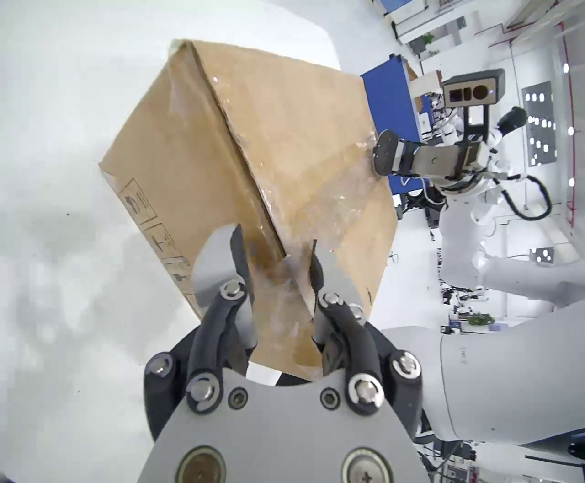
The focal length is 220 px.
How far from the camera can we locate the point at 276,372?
33.6 cm

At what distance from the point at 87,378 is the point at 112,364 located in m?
0.020

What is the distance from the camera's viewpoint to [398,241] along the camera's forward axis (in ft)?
12.308

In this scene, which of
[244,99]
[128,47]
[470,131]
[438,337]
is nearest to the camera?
[244,99]

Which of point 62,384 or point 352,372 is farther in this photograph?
point 62,384

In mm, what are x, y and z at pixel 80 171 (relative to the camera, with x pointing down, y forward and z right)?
(-65, 180, -177)

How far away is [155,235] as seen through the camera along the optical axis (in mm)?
201

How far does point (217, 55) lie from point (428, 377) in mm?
591

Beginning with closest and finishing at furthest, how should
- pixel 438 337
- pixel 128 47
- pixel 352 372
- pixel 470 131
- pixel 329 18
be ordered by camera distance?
pixel 352 372 < pixel 128 47 < pixel 470 131 < pixel 438 337 < pixel 329 18

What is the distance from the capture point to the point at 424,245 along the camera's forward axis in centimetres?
538.4

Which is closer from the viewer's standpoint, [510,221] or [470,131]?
[470,131]

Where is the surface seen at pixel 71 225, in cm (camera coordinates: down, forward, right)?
(-1.8, 17.3, -17.7)

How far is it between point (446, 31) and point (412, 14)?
51.80 inches

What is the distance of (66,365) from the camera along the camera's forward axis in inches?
6.26

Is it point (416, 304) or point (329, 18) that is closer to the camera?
point (329, 18)

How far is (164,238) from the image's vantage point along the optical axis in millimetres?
193

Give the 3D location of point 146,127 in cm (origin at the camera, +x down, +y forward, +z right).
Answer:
(-7.2, 12.8, -8.3)

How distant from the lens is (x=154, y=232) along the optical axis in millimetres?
199

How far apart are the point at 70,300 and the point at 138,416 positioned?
0.124 meters

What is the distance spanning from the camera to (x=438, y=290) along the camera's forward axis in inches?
256.40

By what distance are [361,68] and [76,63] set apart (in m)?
4.025

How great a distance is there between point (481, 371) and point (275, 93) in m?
0.573

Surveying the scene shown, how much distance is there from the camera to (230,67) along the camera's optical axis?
109 millimetres
